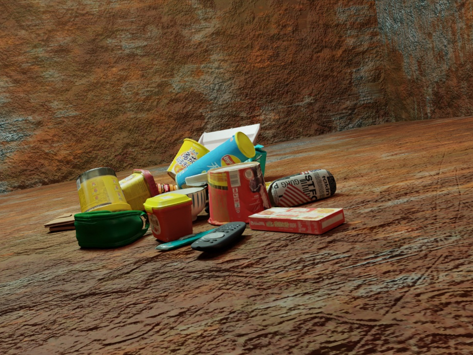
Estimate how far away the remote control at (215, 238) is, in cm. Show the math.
Edges: (194, 249), (246, 224)
Physical span parallel to the image plane ≈ 9.4 cm
Span in the image = √((246 - 194)² + (249 - 224)²) = 58 px
Focal length ≈ 450 px
Distance from the camera = focal length · physical span / span in the image = 450 · 9.4 / 58 = 72.9 cm
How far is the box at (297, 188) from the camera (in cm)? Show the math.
Edges: (268, 197), (335, 179)
Physical span parallel to the image plane ≈ 15.2 cm
Span in the image = √((335 - 268)² + (197 - 179)²) = 69 px
Distance from the camera = focal length · physical span / span in the image = 450 · 15.2 / 69 = 99.1 cm
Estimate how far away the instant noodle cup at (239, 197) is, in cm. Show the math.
Edges: (246, 162), (246, 222)
Physical span parallel to the image plane ≈ 12.5 cm
Span in the image = 222 - 162 = 60 px
Distance from the camera = focal length · physical span / span in the image = 450 · 12.5 / 60 = 93.8 cm
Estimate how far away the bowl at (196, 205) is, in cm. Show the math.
Edges: (163, 193), (205, 193)
Physical span parallel to the image plane ≈ 9.3 cm
Span in the image = 205 - 163 = 42 px
Distance from the camera = focal length · physical span / span in the image = 450 · 9.3 / 42 = 99.6 cm
